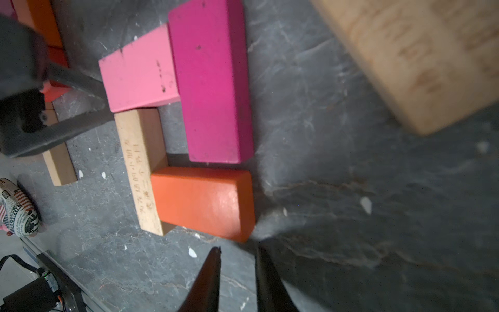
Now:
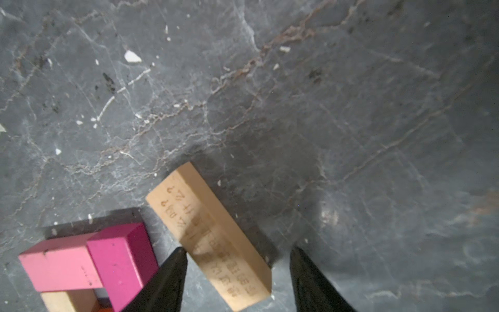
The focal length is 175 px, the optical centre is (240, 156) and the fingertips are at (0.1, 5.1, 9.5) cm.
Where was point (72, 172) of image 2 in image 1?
out of view
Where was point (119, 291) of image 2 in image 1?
[198, 99]
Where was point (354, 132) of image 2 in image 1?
out of view
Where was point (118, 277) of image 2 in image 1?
[201, 71]
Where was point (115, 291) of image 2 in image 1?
[193, 98]
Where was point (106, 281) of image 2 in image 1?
[182, 83]
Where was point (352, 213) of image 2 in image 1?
out of view
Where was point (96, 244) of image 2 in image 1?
[180, 11]
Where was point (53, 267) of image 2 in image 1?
[128, 69]
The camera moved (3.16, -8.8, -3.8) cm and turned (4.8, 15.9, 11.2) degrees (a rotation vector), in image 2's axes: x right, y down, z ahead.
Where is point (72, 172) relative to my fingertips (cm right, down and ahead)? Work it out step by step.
Same point in image 1: out of view, so can't triangulate
Depth ≈ 11.2 cm
Right of the camera = (x - centre x) × depth / focal length = (72 - 240) × 11.2 / 175 = -10.8 cm
Down from the camera = (y - centre y) × depth / focal length = (172 - 156) × 11.2 / 175 = 1.0 cm
From the fingertips = (right, down, depth) - fingertips = (-10.8, 1.0, 11.2) - (0.1, 5.1, 9.5) = (-10.9, -4.1, 1.7) cm
Would closing now pinch that exact spot? no
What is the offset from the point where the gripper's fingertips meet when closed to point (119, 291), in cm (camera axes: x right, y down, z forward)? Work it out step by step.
Same point in image 1: (198, 99)
Lens distortion: small
With the camera's turn undone = (198, 99) rotated by (-4.8, -15.9, -11.2) degrees = (133, 124)
Parallax in y = 124 - 291 = -167 px
Pixels from centre = 124 - 156 = -32 px
Depth = (focal length × move down - pixels from centre × move ahead) / parallax = (175 × (-8.8) - (-32) × (-3.8)) / (-167) = (-1540 - 121.6) / (-167) = -1661.6 / (-167) = 9.9 cm
Right of the camera ≈ -6.9 cm
Down from the camera ≈ 7.2 cm
From the fingertips = (right, down, depth) - fingertips = (-6.9, 7.2, 9.9) - (0.1, 5.1, 9.5) = (-7.0, 2.1, 0.4) cm
Would closing now pinch that exact spot? no
